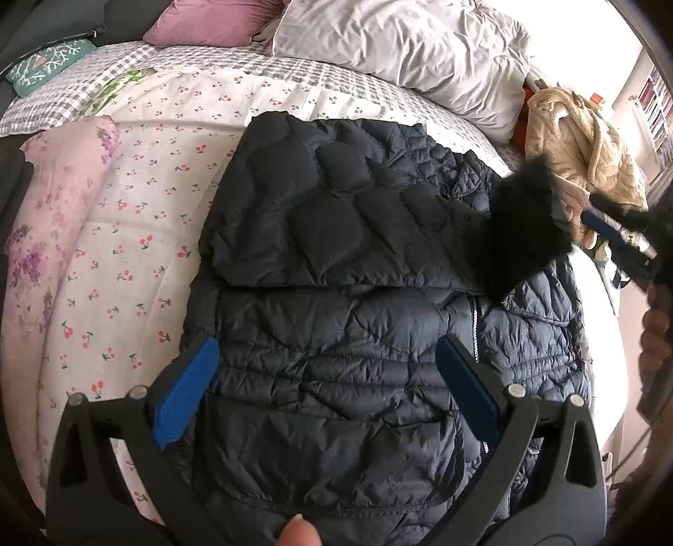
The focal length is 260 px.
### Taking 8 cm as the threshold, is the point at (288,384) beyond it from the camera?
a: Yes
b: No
a

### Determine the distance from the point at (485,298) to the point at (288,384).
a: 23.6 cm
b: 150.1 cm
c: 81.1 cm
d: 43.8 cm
a

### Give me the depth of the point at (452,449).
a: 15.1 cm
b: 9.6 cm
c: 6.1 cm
a

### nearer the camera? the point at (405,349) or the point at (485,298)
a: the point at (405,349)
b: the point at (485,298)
a

